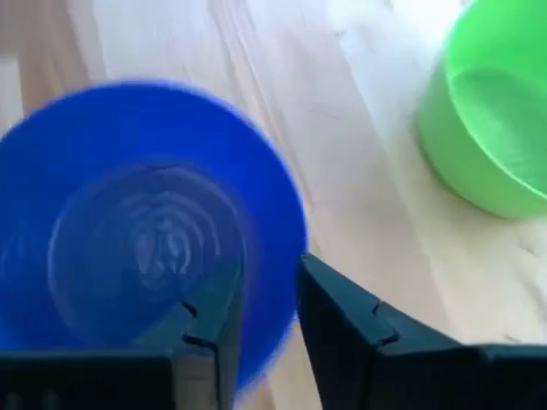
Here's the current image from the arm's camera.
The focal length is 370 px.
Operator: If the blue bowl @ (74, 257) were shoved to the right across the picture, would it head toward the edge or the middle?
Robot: the middle
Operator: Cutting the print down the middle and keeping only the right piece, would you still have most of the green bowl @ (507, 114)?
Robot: yes
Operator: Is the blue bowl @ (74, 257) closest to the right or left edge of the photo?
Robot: left
